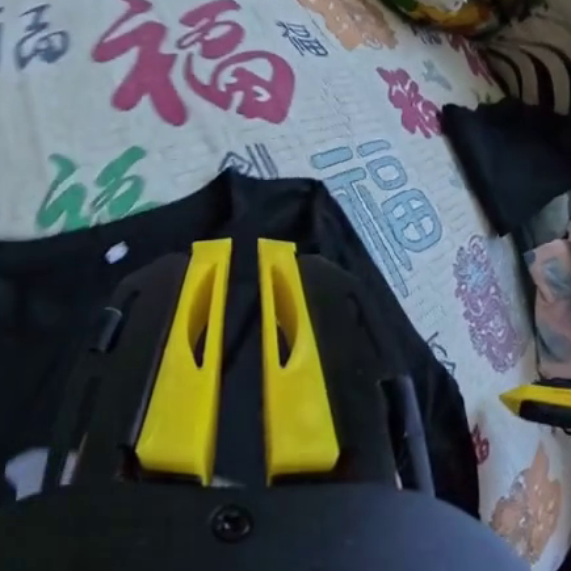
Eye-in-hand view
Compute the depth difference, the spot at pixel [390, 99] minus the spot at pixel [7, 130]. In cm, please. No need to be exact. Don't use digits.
Twenty-two centimetres
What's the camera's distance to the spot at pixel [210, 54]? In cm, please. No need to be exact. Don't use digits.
Thirty-five centimetres
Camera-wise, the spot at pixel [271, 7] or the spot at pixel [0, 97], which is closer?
The spot at pixel [0, 97]
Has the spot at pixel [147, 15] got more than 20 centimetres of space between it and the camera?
Yes
